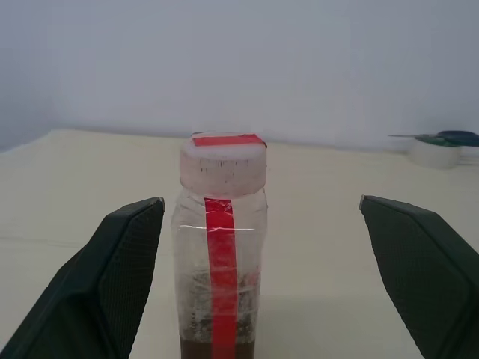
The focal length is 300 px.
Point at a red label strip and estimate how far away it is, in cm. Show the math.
Position in the image: (220, 224)
Edges: (210, 279), (236, 277)
Size in the image = √((236 − 210)² + (279 − 277)²) = 26 px
True size ≈ 1.0 cm
Depth = focal length × true size ÷ size in the image = 300 × 1.0 ÷ 26 = 11.5 cm
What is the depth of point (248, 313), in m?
0.135
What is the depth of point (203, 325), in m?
0.134
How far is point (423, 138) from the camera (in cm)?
56.9
